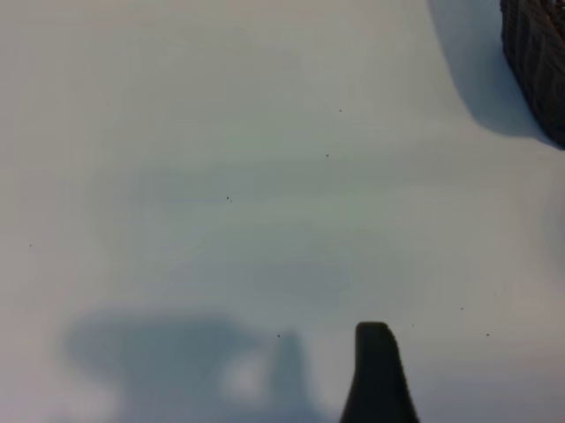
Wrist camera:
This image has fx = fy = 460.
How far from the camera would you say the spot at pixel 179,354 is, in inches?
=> 10.6in
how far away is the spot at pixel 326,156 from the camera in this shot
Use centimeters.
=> 33.5cm
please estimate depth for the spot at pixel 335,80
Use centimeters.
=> 37.2cm
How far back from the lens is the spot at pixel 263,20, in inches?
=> 16.1in
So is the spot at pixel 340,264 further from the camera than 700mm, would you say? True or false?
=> false
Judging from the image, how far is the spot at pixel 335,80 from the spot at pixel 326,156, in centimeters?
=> 7.6cm
